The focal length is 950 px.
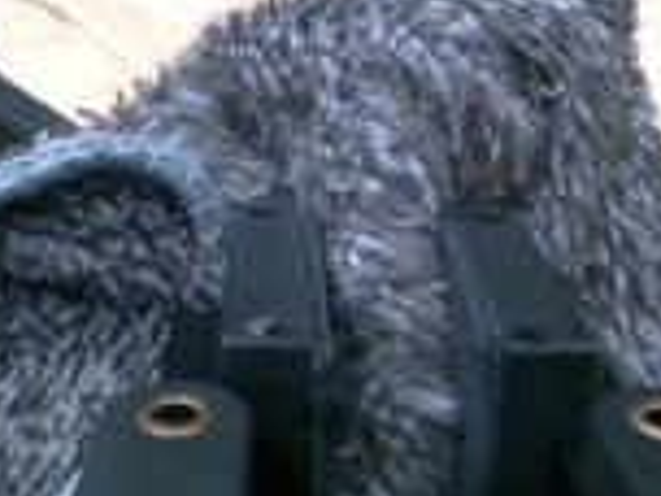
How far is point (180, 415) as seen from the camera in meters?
0.071

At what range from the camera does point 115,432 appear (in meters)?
0.067

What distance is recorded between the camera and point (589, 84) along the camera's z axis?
0.369ft

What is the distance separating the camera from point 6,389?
100mm

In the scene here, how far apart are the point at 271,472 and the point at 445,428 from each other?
0.017m

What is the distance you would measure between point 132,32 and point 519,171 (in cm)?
32.9

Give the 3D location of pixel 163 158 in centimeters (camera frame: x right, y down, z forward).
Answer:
(-1.8, -0.9, 9.7)

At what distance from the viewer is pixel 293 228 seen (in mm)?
89

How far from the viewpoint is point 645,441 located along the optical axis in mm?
69

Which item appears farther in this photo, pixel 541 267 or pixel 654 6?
pixel 654 6

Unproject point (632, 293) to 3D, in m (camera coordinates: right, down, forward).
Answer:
(0.035, 0.005, 0.114)

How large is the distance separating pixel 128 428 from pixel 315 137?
39 millimetres

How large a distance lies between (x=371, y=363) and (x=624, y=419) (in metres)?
0.023

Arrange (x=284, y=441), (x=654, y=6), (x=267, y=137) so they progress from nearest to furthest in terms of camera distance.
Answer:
(x=284, y=441) → (x=267, y=137) → (x=654, y=6)

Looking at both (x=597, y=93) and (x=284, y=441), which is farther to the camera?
(x=597, y=93)

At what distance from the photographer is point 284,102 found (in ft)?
0.317

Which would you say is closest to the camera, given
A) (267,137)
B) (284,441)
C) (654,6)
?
(284,441)

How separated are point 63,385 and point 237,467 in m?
0.043

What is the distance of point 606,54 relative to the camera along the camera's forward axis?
0.113 m

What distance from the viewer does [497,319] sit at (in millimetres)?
77

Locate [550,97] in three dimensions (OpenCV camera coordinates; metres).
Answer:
(0.025, -0.017, 0.109)
